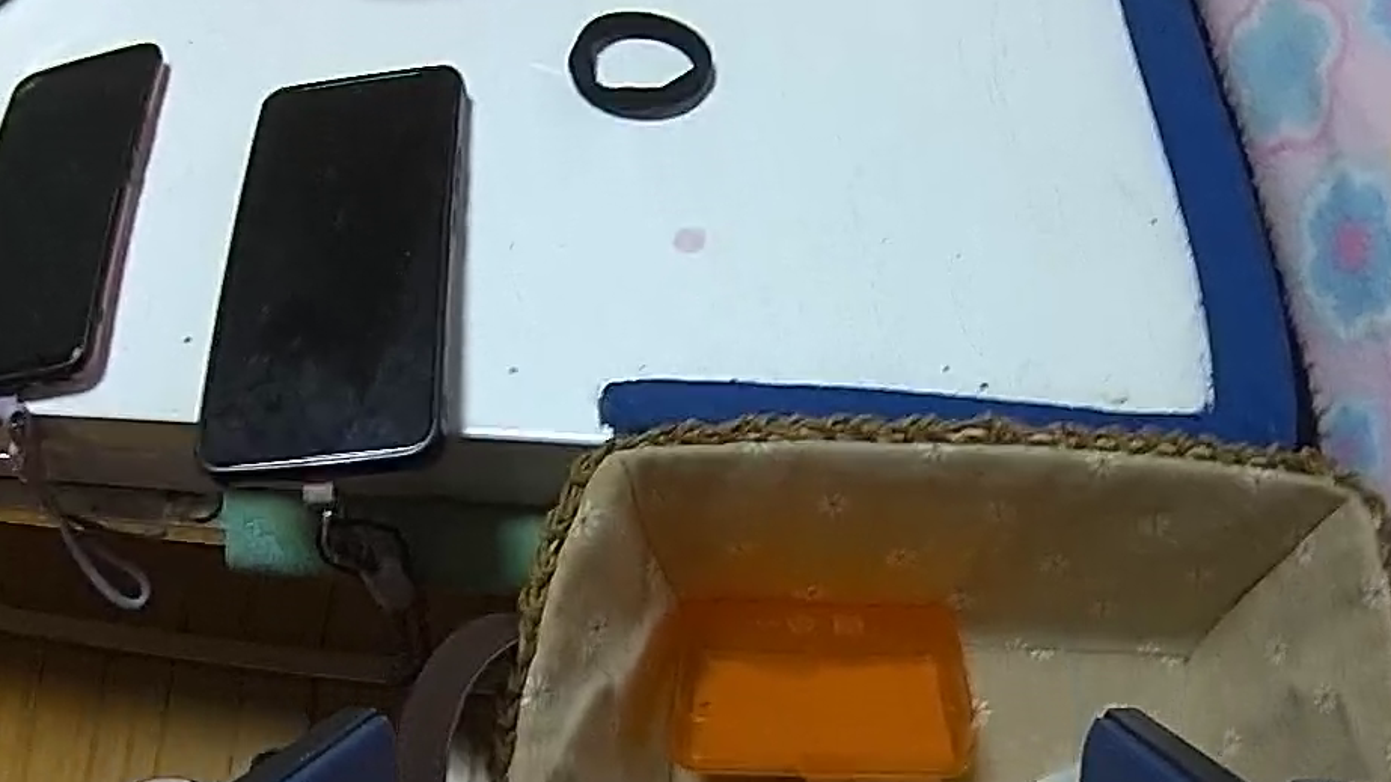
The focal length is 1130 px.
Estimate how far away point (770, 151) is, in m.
0.375
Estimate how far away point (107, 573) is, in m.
0.398
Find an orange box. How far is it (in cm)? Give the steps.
Pixel: (849, 692)
Edges: (678, 686), (970, 697)
Size in the image = √((970 - 678)² + (697 - 686)²) = 292 px
Physical size ≈ 8.8 cm
Distance = focal length × physical size / size in the image = 1130 × 8.8 / 292 = 34.1 cm
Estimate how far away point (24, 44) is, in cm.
40.8
